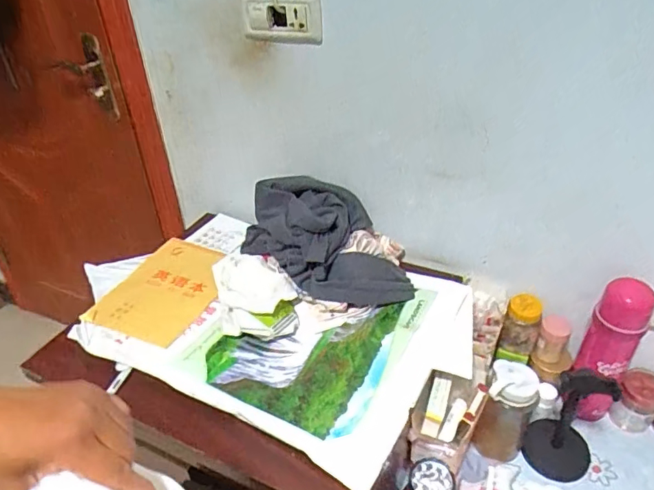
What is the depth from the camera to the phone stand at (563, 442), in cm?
81.4
